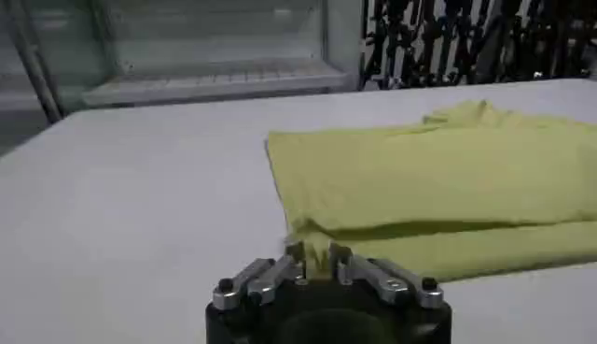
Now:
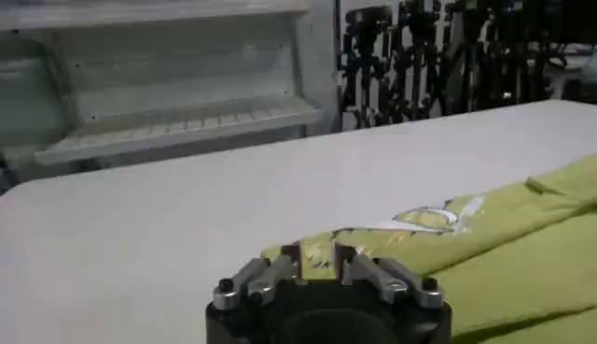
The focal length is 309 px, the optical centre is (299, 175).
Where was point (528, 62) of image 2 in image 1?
[569, 41]
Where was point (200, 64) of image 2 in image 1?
[231, 21]
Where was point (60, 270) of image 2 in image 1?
[113, 171]
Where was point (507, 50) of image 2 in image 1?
[548, 27]
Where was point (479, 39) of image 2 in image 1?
[518, 13]
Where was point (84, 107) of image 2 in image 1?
[123, 55]
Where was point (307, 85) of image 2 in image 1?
[333, 49]
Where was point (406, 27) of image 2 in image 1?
out of view
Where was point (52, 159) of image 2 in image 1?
[96, 100]
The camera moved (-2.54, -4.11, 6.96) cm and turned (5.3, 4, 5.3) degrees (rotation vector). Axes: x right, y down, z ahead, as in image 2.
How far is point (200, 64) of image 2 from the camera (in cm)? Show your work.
Same point in image 1: (231, 21)
Lens distortion: small
With the camera's turn undone = (231, 21) rotated by (-5.3, -4, -5.3) degrees = (199, 60)
Shift in y = 60 − 64 = -4 px, too small to triangulate
Depth ≈ 126.0 cm
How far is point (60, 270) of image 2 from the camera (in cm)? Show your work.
Same point in image 1: (113, 171)
Lens distortion: small
With the camera's turn undone = (113, 171) rotated by (-5.3, -4, -5.3) degrees = (83, 219)
Shift in y = 219 − 270 = -51 px
Pixels from centre = 219 − 175 = 44 px
Depth = (focal length × move down − pixels from centre × move ahead) ÷ shift = (309 × (-4.11) − 44 × 6.96) ÷ (-51) = (-1269.99 − 306.24) ÷ (-51) = -1576.23 ÷ (-51) = 30.9 cm
